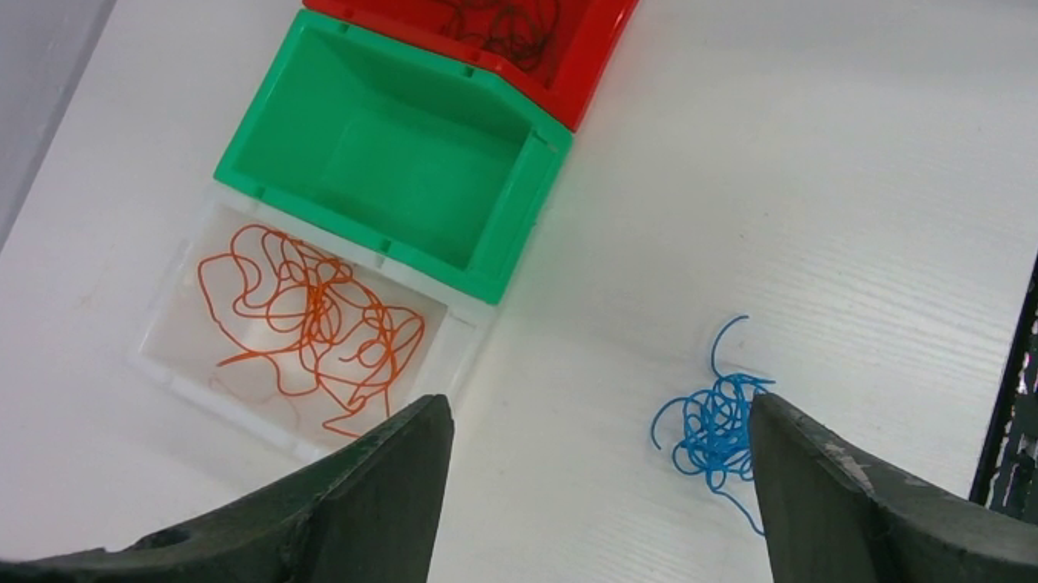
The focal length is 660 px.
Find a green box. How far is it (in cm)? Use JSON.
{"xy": [391, 143], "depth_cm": 46.7}
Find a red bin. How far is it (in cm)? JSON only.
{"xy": [517, 11], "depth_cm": 46.6}
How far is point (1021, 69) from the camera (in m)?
0.416
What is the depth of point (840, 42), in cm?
43.5
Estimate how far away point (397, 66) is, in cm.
40.4
